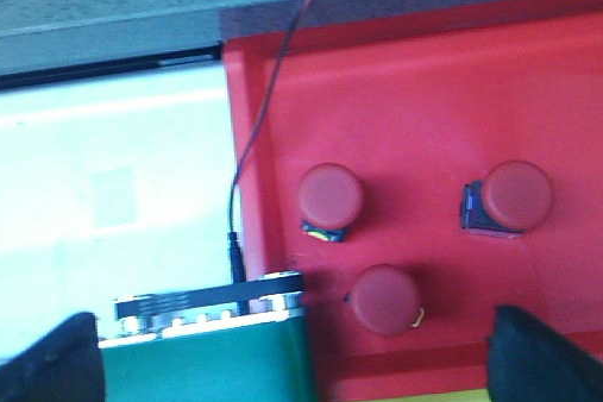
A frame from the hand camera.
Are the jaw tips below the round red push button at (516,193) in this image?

Yes.

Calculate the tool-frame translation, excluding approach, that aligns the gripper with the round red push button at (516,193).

0.115 m right / 0.040 m down.

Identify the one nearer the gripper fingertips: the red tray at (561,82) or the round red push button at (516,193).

The round red push button.

